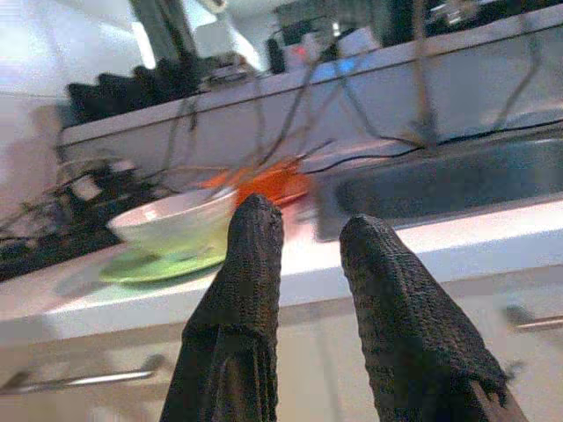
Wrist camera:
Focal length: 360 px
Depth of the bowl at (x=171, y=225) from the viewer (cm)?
37.2 centimeters from the camera.

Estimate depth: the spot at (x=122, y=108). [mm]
Roughly 885 millimeters.

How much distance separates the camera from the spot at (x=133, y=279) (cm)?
Maybe 37.7 centimeters.

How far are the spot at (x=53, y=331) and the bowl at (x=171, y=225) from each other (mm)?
roughly 171 millimeters

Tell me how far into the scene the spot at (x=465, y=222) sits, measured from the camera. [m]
It's 0.355 meters away.

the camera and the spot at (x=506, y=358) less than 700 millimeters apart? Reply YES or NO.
YES.

